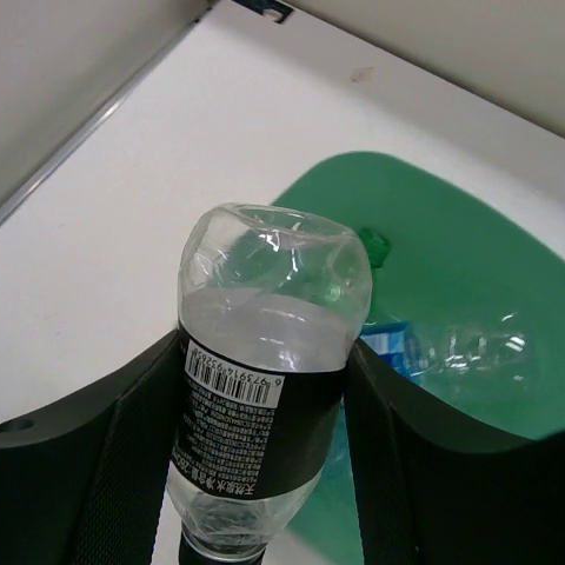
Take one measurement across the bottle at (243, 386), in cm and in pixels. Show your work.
Physical span ≈ 4.4 cm
Opposite edges: (185, 383), (341, 391)
Apparent span = √((341 - 185)² + (391 - 383)²) = 156 px
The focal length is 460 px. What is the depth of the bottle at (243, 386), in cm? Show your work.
Depth = focal length · physical span / apparent span = 460 · 4.4 / 156 = 13.0 cm
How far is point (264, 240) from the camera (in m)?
0.133
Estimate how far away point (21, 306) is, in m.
0.585
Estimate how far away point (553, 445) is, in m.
0.038
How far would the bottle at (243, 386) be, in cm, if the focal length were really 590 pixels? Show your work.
Depth = focal length · physical span / apparent span = 590 · 4.4 / 156 = 16.6 cm
